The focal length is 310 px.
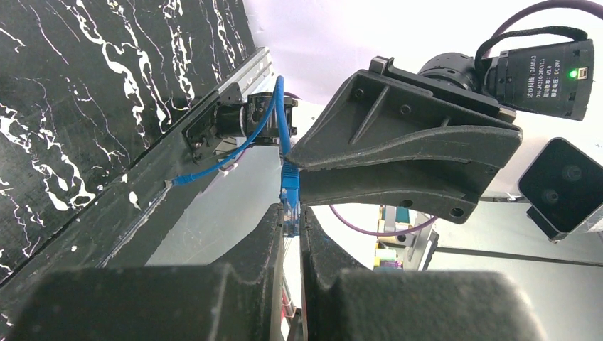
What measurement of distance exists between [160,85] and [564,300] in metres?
3.409

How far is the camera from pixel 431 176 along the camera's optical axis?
19.6cm

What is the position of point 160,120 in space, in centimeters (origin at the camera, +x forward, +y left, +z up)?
(43.8, 19.4, 7.6)

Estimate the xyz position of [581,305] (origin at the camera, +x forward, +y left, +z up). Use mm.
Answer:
(2492, -2336, -1079)

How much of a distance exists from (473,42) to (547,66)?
0.504m

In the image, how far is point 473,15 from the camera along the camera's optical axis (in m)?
0.591

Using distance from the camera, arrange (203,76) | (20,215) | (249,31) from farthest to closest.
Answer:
1. (249,31)
2. (203,76)
3. (20,215)

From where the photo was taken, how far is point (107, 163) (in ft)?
1.175

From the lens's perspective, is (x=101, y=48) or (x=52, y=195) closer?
(x=52, y=195)

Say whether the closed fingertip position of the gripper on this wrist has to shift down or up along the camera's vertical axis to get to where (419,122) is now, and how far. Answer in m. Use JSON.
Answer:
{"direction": "up", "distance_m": 0.048}

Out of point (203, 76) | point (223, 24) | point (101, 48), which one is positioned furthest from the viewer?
point (223, 24)

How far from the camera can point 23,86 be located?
27.4 centimetres

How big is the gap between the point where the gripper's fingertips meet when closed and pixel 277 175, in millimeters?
738

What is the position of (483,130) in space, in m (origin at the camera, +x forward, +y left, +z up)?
(0.160, -0.098, 0.023)

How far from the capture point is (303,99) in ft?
2.716

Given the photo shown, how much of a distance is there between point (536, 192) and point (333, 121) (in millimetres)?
133

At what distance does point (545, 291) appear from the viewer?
8.491ft

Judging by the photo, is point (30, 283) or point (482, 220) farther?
point (482, 220)

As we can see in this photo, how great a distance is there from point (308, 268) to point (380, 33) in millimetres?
696

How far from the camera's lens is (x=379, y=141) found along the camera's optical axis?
0.168 m

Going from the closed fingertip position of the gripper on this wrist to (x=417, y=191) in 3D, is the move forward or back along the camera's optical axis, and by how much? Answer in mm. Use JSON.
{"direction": "forward", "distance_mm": 38}

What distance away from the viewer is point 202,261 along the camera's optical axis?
55.2 cm

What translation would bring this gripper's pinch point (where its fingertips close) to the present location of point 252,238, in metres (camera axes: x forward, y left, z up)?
(-0.051, 0.012, -0.003)

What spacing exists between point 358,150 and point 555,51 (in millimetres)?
158

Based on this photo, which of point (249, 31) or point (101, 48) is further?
point (249, 31)

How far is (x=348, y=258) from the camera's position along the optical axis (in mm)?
82

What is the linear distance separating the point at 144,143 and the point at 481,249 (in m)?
3.262
